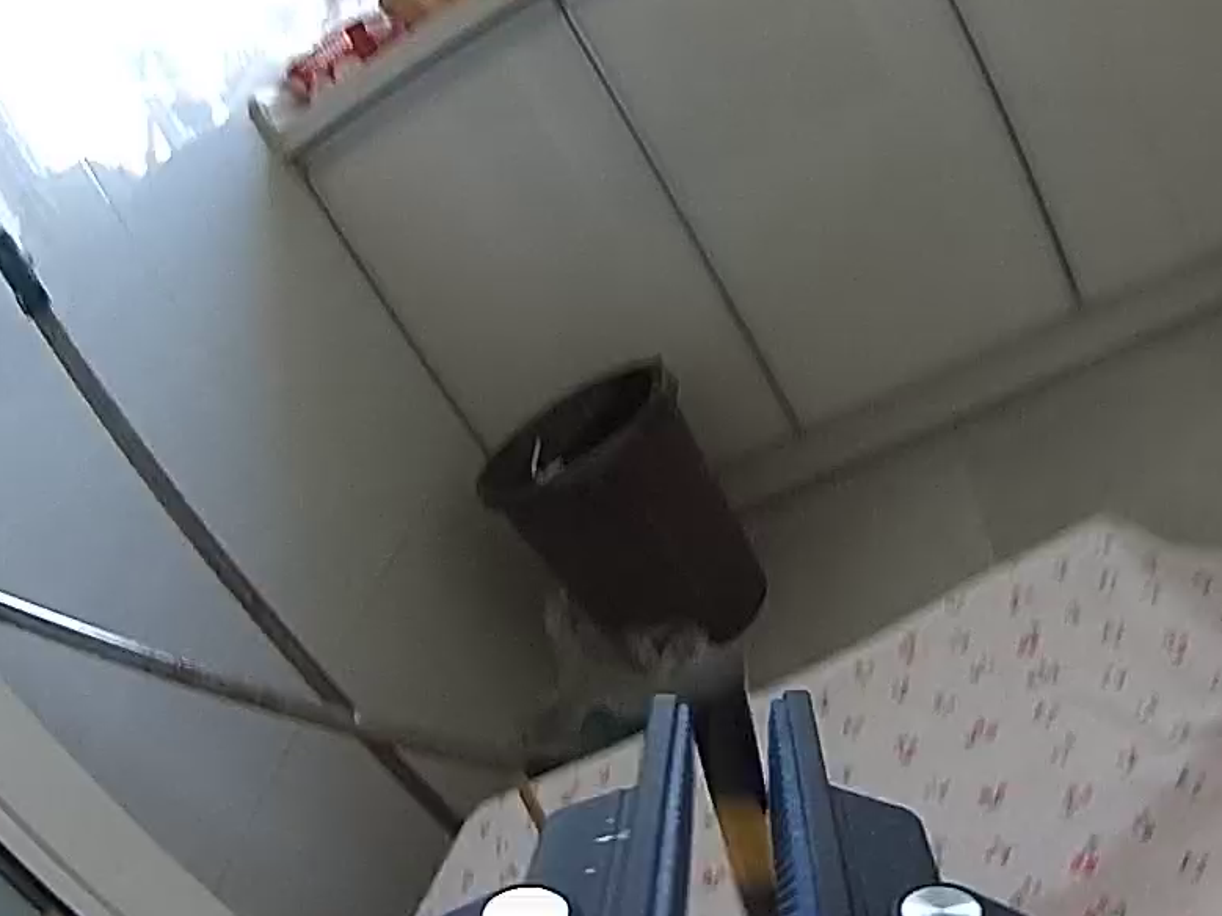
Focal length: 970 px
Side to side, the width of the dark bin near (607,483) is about 214 mm.
